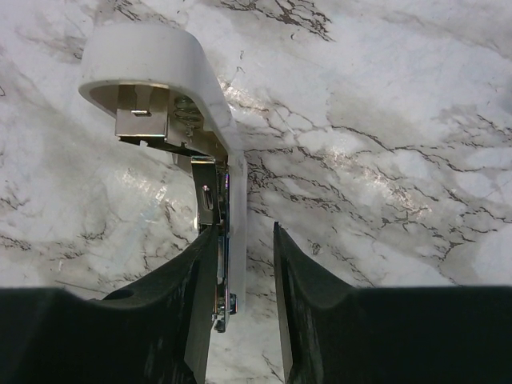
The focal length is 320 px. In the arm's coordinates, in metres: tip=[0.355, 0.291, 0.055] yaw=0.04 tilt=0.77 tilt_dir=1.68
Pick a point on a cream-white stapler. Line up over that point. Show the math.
Cream-white stapler: at (152, 52)
Spot straight below the gripper: (252, 219)
Offset right in the image ≈ -0.010 m
Offset up in the image ≈ 0.057 m
Image right, in the arm's axes = (cos(yaw), sin(yaw)) = (cos(0.04), sin(0.04)) = (0.999, 0.040)
Image up, in the arm's axes = (-sin(yaw), cos(yaw)) = (-0.040, 0.999)
Move = offset right · image right + offset up · image up = -0.010 · (0.999, 0.040) + 0.057 · (-0.040, 0.999) = (-0.012, 0.057) m
Goal = tip + move = (0.355, 0.291) + (-0.012, 0.057) = (0.343, 0.348) m
Length of the move = √((-0.012)² + 0.057²) = 0.058 m
Lined up before moving (within 0.02 m)? 0.058 ≥ 0.02, so no
